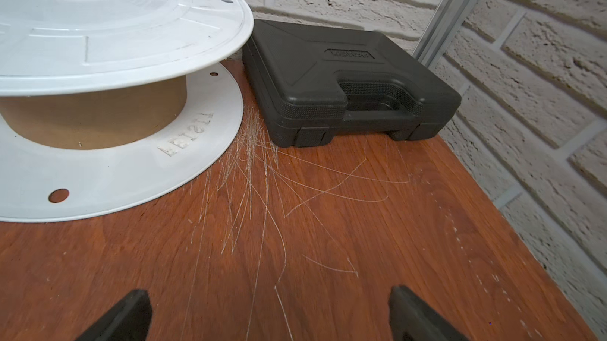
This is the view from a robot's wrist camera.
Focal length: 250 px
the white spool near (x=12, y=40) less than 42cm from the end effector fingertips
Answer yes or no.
yes
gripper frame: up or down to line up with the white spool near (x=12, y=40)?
up
